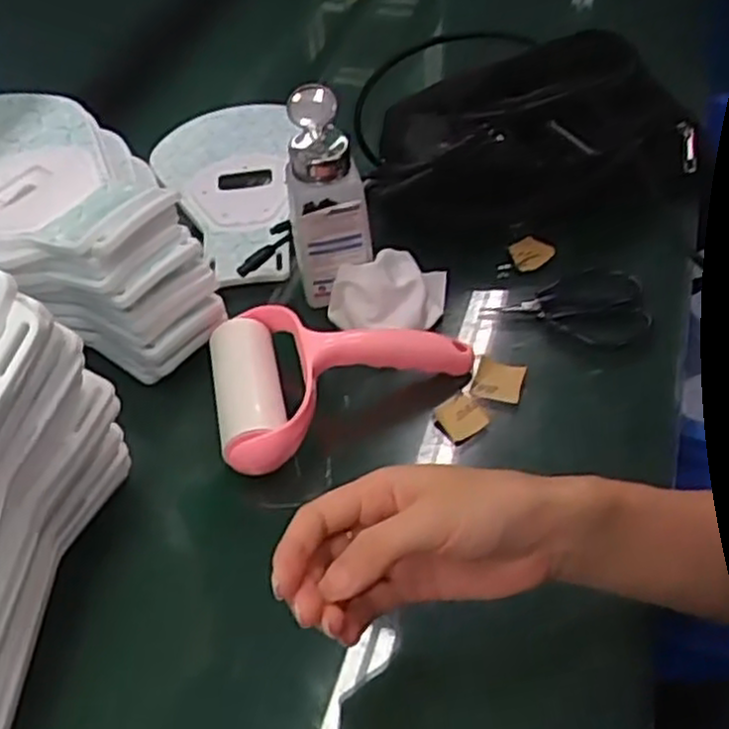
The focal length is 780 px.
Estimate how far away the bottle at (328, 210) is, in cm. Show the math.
Edge pixels: (297, 88), (326, 306)
True size ≈ 15.9 cm
Apparent size = √((326 − 297)² + (306 − 88)²) = 220 px
Distance from the camera = focal length × true size ÷ apparent size = 780 × 15.9 ÷ 220 = 56.4 cm
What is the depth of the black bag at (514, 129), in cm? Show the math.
Edge pixels: (368, 181), (700, 129)
True size ≈ 27.6 cm
Apparent size = √((700 − 368)² + (181 − 129)²) = 336 px
Distance from the camera = focal length × true size ÷ apparent size = 780 × 27.6 ÷ 336 = 64.1 cm
